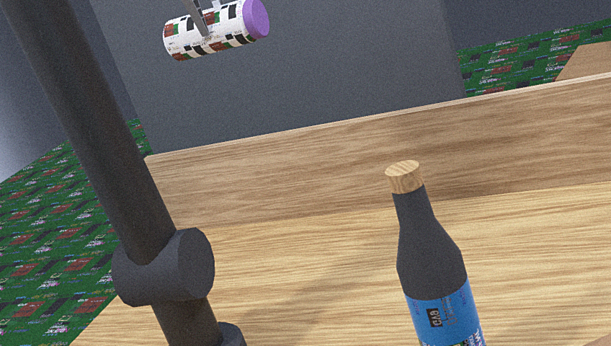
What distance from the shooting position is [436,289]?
623mm

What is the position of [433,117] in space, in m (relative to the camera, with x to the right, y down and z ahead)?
(0.179, -0.078, 1.006)

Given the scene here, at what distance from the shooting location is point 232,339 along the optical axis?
2.711 ft

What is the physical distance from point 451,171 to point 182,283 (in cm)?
45.8

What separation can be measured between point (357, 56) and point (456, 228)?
2.529ft

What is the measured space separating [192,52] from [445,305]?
22.23 inches

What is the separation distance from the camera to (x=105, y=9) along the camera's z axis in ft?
6.04

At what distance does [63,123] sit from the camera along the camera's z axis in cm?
70.2

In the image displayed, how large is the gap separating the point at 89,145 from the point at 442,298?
14.41 inches

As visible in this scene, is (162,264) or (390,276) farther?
(390,276)

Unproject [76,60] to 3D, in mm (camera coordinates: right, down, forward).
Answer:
(-216, -106, 676)

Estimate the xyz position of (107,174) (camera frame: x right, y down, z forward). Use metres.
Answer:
(-0.198, 0.001, 0.716)

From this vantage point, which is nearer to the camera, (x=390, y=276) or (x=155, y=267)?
(x=155, y=267)

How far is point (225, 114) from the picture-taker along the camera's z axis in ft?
6.09

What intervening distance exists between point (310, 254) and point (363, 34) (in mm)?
743

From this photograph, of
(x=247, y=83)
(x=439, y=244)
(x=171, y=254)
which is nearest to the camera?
(x=439, y=244)

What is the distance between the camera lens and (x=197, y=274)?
77.6 cm

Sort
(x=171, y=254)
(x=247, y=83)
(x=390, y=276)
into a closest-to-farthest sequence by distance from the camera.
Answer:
(x=171, y=254), (x=390, y=276), (x=247, y=83)

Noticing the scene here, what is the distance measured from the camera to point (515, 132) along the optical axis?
3.197 ft

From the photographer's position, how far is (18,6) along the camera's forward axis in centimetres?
64.7

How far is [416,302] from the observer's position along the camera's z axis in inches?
25.09

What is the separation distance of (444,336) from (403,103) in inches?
42.47

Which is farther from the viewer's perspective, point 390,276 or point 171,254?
point 390,276
